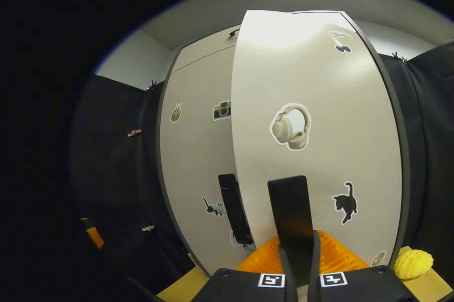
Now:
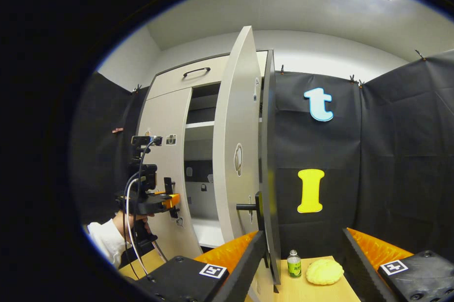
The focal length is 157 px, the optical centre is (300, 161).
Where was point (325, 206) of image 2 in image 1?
hidden
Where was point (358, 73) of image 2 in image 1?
[397, 51]
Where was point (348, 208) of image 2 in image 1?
[416, 192]
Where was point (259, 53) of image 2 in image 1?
[337, 10]
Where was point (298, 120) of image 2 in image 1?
hidden
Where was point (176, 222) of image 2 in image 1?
[245, 246]
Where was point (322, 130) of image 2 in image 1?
hidden
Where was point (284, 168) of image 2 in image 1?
hidden
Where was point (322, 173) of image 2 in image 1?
hidden
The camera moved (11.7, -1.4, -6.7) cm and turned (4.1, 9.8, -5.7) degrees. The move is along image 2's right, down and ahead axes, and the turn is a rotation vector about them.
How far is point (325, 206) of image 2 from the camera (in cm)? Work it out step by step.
Match in image 1: hidden, so can't triangulate
Depth by eye: about 46.0 cm
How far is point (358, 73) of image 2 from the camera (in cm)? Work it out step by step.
Match in image 1: (397, 51)
Lens distortion: too large to triangulate
Depth by eye: about 60.7 cm
